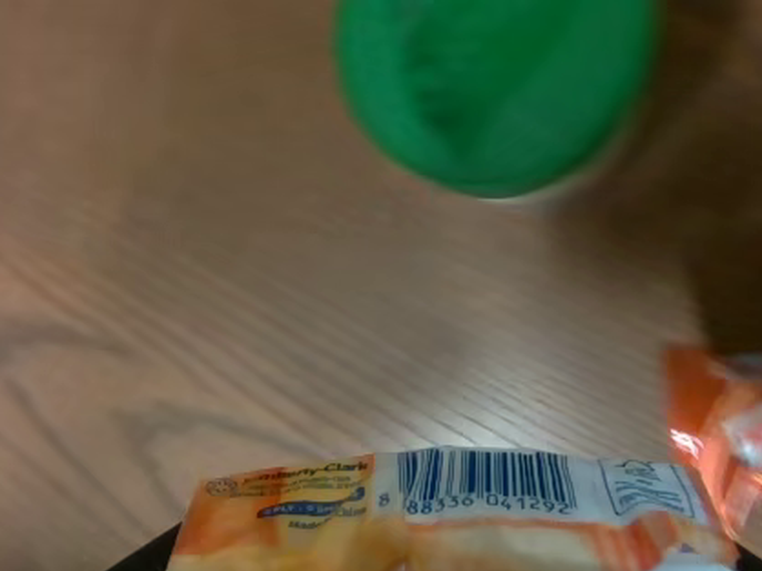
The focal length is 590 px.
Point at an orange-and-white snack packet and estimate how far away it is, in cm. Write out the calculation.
Pixel: (447, 550)
Endpoints: (175, 551), (735, 551)
Size in the image = 735 − 175 = 560 px
True size ≈ 6.7 cm
Depth = focal length × true size / size in the image = 590 × 6.7 / 560 = 7.1 cm
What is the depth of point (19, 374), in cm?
28.3
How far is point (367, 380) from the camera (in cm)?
23.1
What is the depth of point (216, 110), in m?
0.234
